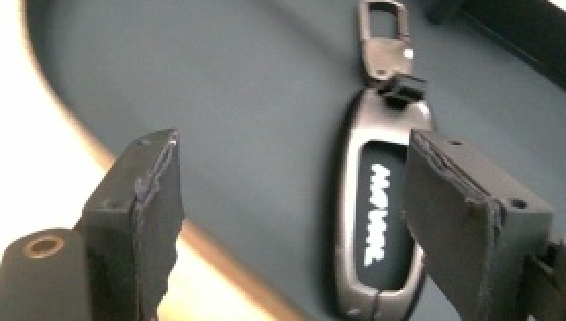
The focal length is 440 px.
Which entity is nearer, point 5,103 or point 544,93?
point 5,103

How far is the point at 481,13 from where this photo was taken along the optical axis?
201mm

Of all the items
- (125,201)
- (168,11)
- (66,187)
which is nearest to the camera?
(125,201)

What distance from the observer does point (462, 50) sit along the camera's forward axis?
0.203 meters

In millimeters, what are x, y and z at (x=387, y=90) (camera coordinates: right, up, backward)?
(41, 28, -180)

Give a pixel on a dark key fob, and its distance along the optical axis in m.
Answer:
(379, 217), 0.169 m

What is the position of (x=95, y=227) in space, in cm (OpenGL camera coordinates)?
(-2.9, -1.0, -6.8)

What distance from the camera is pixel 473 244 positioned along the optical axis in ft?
0.250

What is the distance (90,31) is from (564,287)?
188mm

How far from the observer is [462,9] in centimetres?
20.5

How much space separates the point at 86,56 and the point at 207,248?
97mm

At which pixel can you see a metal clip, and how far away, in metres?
(385,33), 0.201 metres

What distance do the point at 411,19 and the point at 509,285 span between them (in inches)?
6.20

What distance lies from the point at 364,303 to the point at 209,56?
0.384 feet

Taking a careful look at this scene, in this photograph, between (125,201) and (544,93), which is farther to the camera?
(544,93)

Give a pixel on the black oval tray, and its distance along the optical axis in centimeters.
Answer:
(160, 25), 19.0 centimeters

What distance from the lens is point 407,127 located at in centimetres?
17.8

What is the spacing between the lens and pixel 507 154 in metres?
0.193

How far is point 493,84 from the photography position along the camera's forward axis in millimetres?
201

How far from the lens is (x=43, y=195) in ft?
0.548
